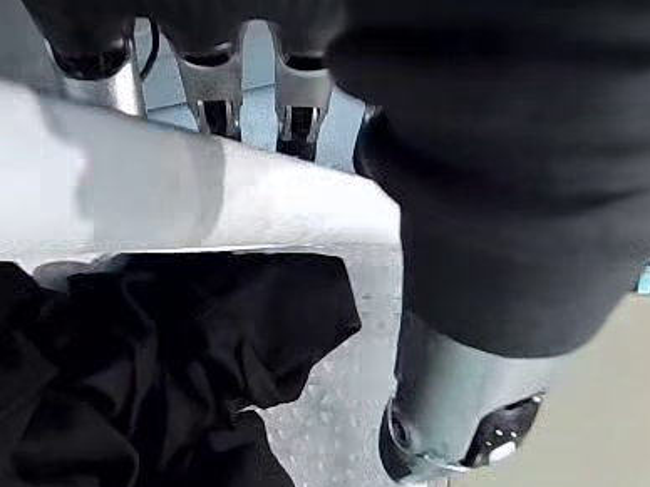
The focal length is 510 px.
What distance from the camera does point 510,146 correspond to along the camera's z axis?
2.14 inches

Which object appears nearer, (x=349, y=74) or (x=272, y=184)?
(x=349, y=74)

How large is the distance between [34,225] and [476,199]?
60mm

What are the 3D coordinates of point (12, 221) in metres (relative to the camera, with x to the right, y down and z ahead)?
(-0.044, -0.003, 0.067)

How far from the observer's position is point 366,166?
2.88 inches

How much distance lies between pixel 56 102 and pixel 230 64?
0.080 meters

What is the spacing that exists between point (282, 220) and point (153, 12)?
5.9 cm

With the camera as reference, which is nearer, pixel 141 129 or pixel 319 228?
pixel 141 129

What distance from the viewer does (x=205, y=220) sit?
0.099 meters

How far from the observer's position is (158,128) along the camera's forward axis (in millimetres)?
84

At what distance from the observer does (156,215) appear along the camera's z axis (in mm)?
87

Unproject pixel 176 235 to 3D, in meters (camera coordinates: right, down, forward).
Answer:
(-0.029, -0.002, 0.095)

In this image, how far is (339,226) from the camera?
14.9 cm

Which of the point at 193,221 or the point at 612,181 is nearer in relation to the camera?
the point at 612,181

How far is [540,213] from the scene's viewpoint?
0.058m

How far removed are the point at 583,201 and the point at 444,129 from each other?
0.016 meters

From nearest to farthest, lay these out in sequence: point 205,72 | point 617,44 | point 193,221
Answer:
1. point 617,44
2. point 193,221
3. point 205,72

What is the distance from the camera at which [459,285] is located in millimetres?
69

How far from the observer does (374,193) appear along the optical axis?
15.8cm

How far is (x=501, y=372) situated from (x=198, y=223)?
0.197 feet

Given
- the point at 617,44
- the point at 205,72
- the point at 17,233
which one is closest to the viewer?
the point at 617,44

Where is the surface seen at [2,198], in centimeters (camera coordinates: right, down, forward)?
(-4.4, -0.6, 6.5)

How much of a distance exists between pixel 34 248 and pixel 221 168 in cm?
3.8
